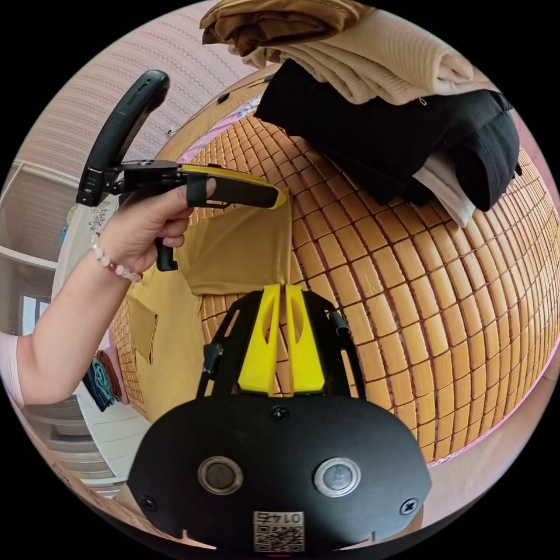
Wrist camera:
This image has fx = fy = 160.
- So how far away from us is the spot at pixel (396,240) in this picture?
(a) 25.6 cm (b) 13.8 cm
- (b)
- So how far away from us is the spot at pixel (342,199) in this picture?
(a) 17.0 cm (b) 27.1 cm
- (a)
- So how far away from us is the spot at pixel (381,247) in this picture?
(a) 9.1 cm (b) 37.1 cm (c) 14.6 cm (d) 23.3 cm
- (c)
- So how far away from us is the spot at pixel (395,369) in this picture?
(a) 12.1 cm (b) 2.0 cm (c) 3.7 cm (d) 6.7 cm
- (a)
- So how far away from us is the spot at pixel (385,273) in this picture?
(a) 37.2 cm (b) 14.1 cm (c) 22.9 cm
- (b)
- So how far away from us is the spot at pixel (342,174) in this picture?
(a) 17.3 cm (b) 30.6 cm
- (a)
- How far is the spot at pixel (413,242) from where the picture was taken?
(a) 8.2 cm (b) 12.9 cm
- (b)
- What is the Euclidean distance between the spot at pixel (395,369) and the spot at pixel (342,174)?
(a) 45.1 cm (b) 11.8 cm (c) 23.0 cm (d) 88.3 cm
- (c)
